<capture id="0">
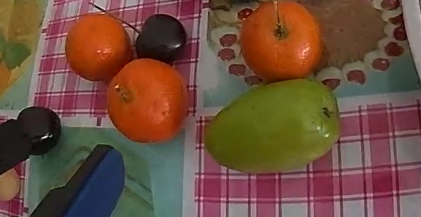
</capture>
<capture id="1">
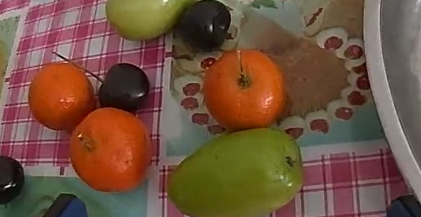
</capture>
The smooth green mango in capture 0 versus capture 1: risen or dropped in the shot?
risen

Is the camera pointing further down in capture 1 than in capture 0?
no

